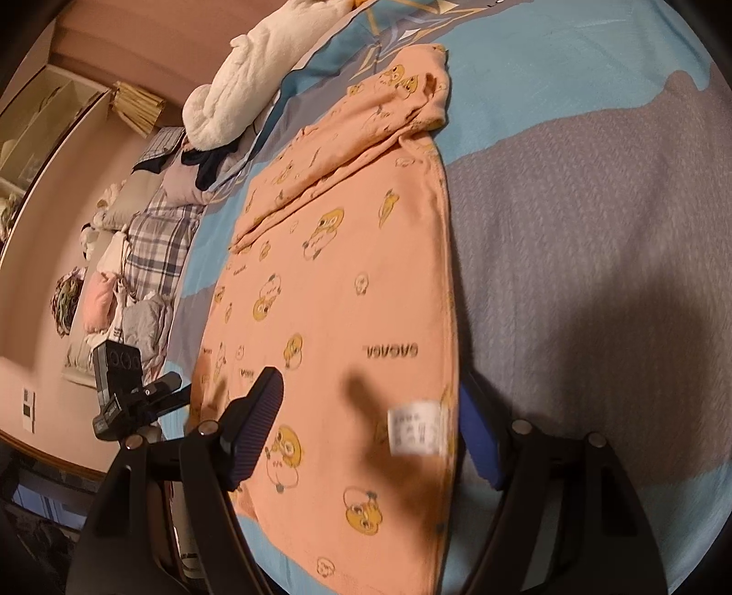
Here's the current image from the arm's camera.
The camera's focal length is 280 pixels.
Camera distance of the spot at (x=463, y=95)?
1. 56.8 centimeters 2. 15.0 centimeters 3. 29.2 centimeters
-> 2
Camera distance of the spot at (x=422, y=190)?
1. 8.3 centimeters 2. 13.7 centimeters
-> 2
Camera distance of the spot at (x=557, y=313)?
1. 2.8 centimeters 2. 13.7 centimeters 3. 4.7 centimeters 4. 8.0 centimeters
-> 4
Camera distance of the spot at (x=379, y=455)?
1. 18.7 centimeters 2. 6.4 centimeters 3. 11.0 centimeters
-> 3
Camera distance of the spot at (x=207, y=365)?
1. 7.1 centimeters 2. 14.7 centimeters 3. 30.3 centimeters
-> 3
